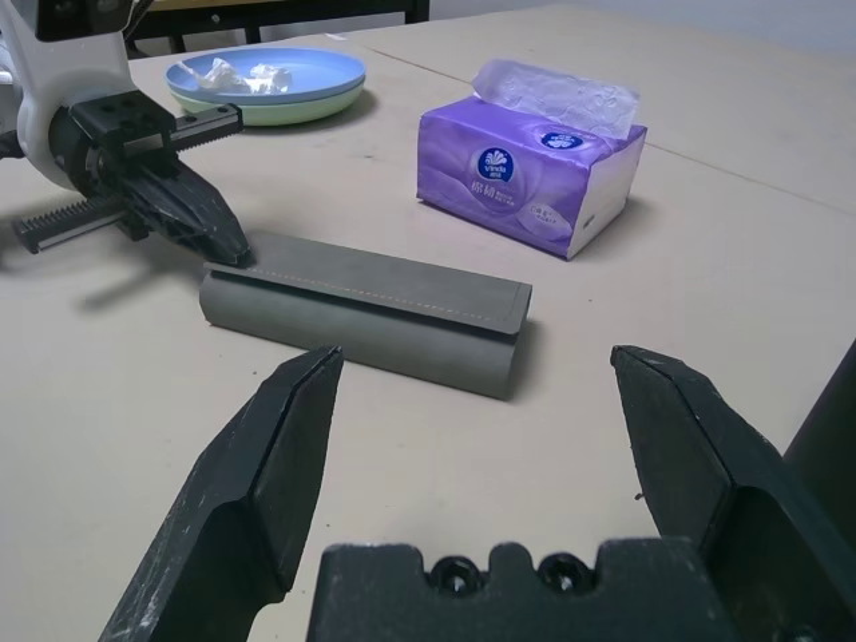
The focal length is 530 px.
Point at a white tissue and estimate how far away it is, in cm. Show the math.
Position in the image: (581, 103)
Opposite edges: (474, 79), (633, 116)
Size in the image = sqrt((633 - 474)^2 + (116 - 79)^2) = 163 px
True size ≈ 10.7 cm
Depth = focal length * true size / size in the image = 530 * 10.7 / 163 = 34.8 cm
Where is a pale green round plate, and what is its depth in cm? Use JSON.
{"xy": [292, 113], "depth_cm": 46.6}
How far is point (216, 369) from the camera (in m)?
0.24
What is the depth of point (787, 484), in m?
0.07
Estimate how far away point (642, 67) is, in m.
0.74
